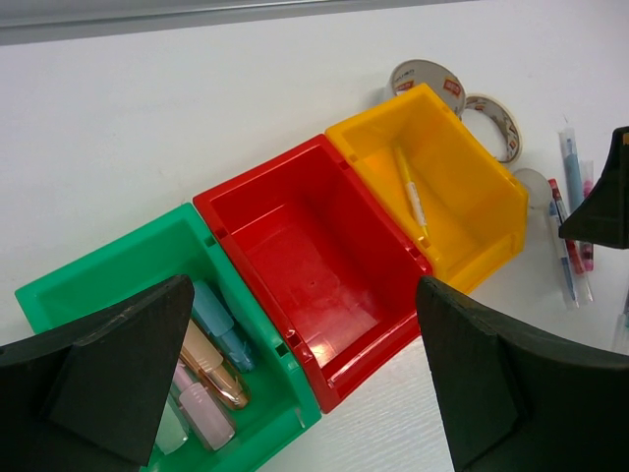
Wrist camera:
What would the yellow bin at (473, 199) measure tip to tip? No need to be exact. 18 cm
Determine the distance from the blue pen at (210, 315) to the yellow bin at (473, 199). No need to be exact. 26 cm
